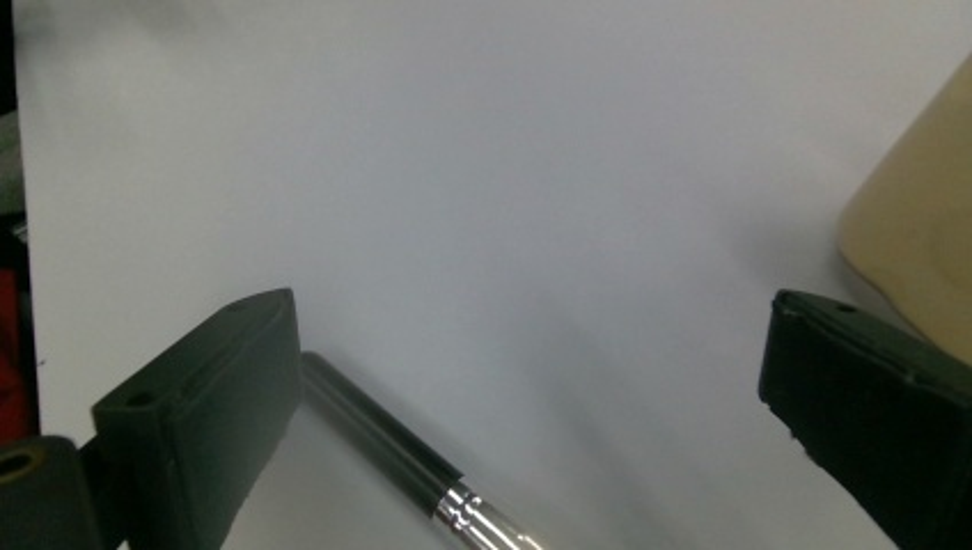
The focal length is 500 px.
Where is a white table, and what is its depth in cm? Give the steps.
Position in the image: (516, 173)
Endpoints: (33, 275), (856, 275)
Size in the image = 856 − 33 = 823 px
Real size ≈ 36.1 cm
Depth = focal length × real size / size in the image = 500 × 36.1 / 823 = 21.9 cm
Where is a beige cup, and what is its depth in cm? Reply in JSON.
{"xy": [911, 230], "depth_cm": 15.6}
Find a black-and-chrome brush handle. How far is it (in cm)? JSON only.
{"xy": [402, 459], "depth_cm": 16.0}
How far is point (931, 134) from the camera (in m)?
0.140
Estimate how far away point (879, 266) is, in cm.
17.4
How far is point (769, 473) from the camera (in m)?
0.159
